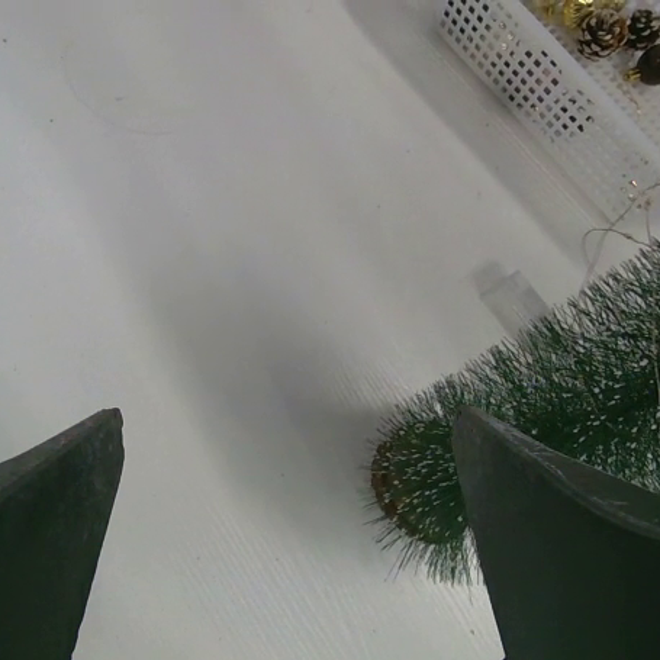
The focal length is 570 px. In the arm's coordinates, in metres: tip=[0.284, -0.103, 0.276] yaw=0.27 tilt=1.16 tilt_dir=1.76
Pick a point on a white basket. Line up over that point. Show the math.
White basket: pixel (618, 134)
Spot straight below the gripper: (223, 478)
Gap right in the image ≈ 0.294 m
Gap up in the image ≈ 0.259 m
Image right, in the arm's axes = (cos(yaw), sin(yaw)) = (cos(0.27), sin(0.27)) = (0.964, 0.267)
Image up, in the arm's axes = (-sin(yaw), cos(yaw)) = (-0.267, 0.964)
Move = gap right * image right + gap up * image up = 0.294 * (0.964, 0.267) + 0.259 * (-0.267, 0.964) = (0.214, 0.328) m
Target = tip + move = (0.284, -0.103) + (0.214, 0.328) = (0.498, 0.225) m
Length of the move = sqrt(0.214^2 + 0.328^2) = 0.392 m
Lined up before the move (within 0.02 m)? 0.392 >= 0.02, so no
